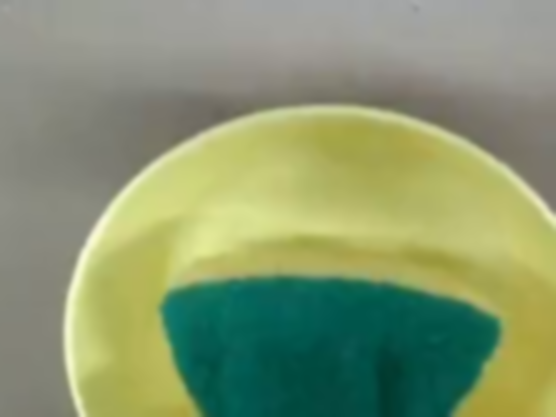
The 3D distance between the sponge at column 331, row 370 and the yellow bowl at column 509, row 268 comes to 5 centimeters.
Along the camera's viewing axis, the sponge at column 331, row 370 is 12 centimeters out.
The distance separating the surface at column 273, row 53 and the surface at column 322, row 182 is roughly 4 centimeters.
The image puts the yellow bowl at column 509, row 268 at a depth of 15 centimeters.
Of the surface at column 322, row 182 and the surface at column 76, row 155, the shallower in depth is the surface at column 322, row 182.
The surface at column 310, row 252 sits 16 centimeters from the camera.
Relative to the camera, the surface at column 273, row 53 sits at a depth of 17 centimeters.
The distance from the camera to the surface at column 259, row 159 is 15 centimeters.
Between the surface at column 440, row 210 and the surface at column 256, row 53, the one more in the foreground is the surface at column 440, row 210.
